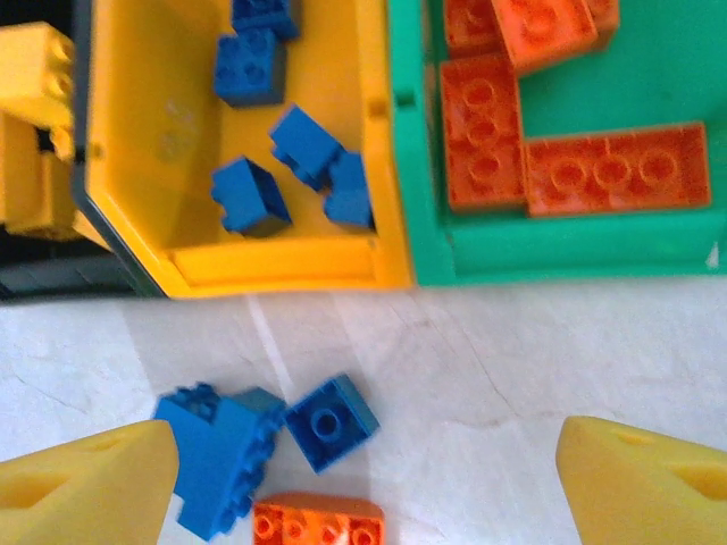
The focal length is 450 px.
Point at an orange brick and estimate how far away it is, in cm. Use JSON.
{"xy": [652, 169], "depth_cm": 17.2}
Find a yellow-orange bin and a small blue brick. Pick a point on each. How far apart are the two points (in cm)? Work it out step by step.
Yellow-orange bin: pixel (163, 131), depth ≈ 20.3 cm
Small blue brick: pixel (248, 17), depth ≈ 22.5 cm
Difference across the image ≈ 7.3 cm
Depth difference = 22.5 − 20.3 = 2.2 cm
Total distance = √(difference across the image² + depth difference²) = √(7.3² + 2.2²) = 7.6 cm
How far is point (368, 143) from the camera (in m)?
0.14
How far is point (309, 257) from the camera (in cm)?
18.6
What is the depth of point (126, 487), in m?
0.08
